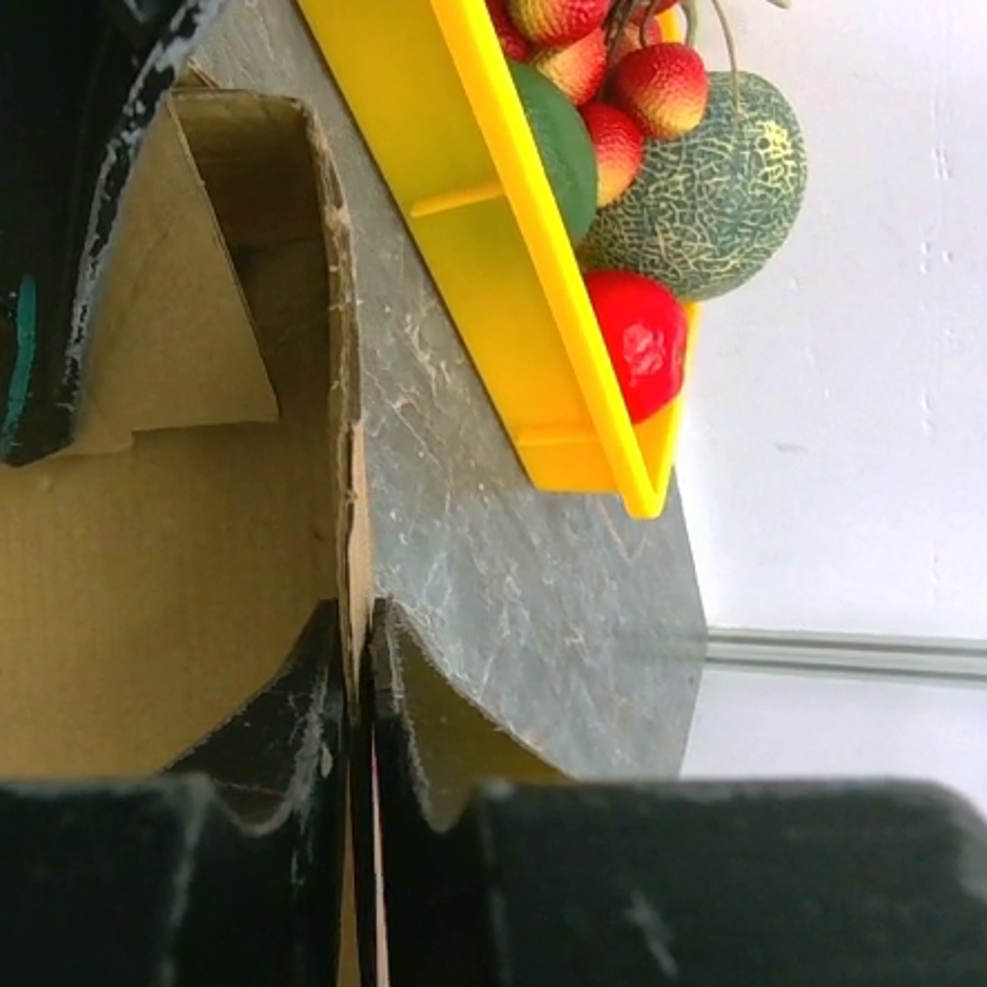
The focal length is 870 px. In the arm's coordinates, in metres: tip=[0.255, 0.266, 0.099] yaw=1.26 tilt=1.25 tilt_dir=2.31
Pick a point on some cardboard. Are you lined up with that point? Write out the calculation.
Cardboard: at (179, 362)
Where the gripper would land if it went straight down: (184, 622)
Offset right in the image ≈ -0.019 m
Offset up in the image ≈ 0.045 m
Image right, in the arm's axes = (cos(yaw), sin(yaw)) = (cos(1.26), sin(1.26)) = (0.306, 0.952)
Image up, in the arm's axes = (-sin(yaw), cos(yaw)) = (-0.952, 0.306)
Move = offset right × image right + offset up × image up = -0.019 × (0.306, 0.952) + 0.045 × (-0.952, 0.306) = (-0.049, -0.004) m
Target = tip + move = (0.255, 0.266) + (-0.049, -0.004) = (0.206, 0.262) m
Length of the move = √((-0.049)² + (-0.004)²) = 0.049 m
Lined up (within 0.02 m)? 0.049 ≥ 0.02, so no
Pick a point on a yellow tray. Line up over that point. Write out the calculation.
Yellow tray: at (411, 50)
Where the gripper would land if it went straight down: (184, 622)
Offset right in the image ≈ 0.101 m
Offset up in the image ≈ 0.175 m
Image right, in the arm's axes = (cos(yaw), sin(yaw)) = (cos(1.26), sin(1.26)) = (0.306, 0.952)
Image up, in the arm's axes = (-sin(yaw), cos(yaw)) = (-0.952, 0.306)
Move = offset right × image right + offset up × image up = 0.101 × (0.306, 0.952) + 0.175 × (-0.952, 0.306) = (-0.136, 0.150) m
Target = tip + move = (0.255, 0.266) + (-0.136, 0.150) = (0.119, 0.416) m
Length of the move = √((-0.136)² + 0.150²) = 0.202 m
Lined up before moving (within 0.02 m)? 0.202 ≥ 0.02, so no
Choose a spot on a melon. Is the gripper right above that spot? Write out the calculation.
Melon: at (709, 210)
Where the gripper would land if it went straight down: (184, 622)
Offset right in the image ≈ 0.289 m
Offset up in the image ≈ 0.180 m
Image right, in the arm's axes = (cos(yaw), sin(yaw)) = (cos(1.26), sin(1.26)) = (0.306, 0.952)
Image up, in the arm's axes = (-sin(yaw), cos(yaw)) = (-0.952, 0.306)
Move = offset right × image right + offset up × image up = 0.289 × (0.306, 0.952) + 0.180 × (-0.952, 0.306) = (-0.083, 0.330) m
Target = tip + move = (0.255, 0.266) + (-0.083, 0.330) = (0.172, 0.596) m
Length of the move = √((-0.083)² + 0.330²) = 0.340 m
Lined up (within 0.02 m)? 0.340 ≥ 0.02, so no
